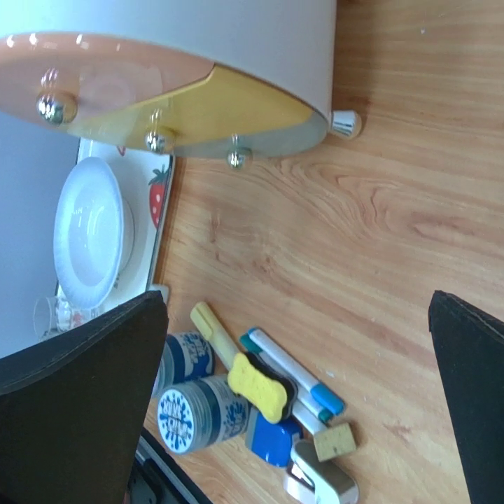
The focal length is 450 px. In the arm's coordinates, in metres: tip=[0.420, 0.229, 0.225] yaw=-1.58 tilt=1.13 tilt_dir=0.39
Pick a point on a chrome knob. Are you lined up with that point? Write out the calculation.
Chrome knob: at (56, 103)
Going straight down, the gripper lands at: (493, 297)
Error right in the image ~ -0.179 m
Error up in the image ~ 0.118 m
Image right, in the arm's axes = (cos(yaw), sin(yaw)) = (cos(-1.58), sin(-1.58)) = (-0.009, -1.000)
Image up, in the arm's axes = (-sin(yaw), cos(yaw)) = (1.000, -0.009)
Move = error right * image right + error up * image up = -0.179 * (-0.009, -1.000) + 0.118 * (1.000, -0.009) = (0.120, 0.178) m
Target = tip + move = (0.420, 0.229) + (0.120, 0.178) = (0.540, 0.407) m
Distance to move = sqrt(0.120**2 + 0.178**2) = 0.215 m
Lined up (within 0.02 m)? 0.215 >= 0.02, so no
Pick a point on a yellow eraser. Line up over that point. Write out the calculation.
Yellow eraser: at (333, 439)
Going straight down, the gripper lands at: (493, 297)
Error right in the image ~ -0.127 m
Error up in the image ~ -0.114 m
Image right, in the arm's axes = (cos(yaw), sin(yaw)) = (cos(-1.58), sin(-1.58)) = (-0.009, -1.000)
Image up, in the arm's axes = (-sin(yaw), cos(yaw)) = (1.000, -0.009)
Move = error right * image right + error up * image up = -0.127 * (-0.009, -1.000) + (-0.114) * (1.000, -0.009) = (-0.113, 0.128) m
Target = tip + move = (0.420, 0.229) + (-0.113, 0.128) = (0.307, 0.357) m
Distance to move = sqrt((-0.113)**2 + 0.128**2) = 0.171 m
Already lined up (within 0.02 m)? 0.171 >= 0.02, so no
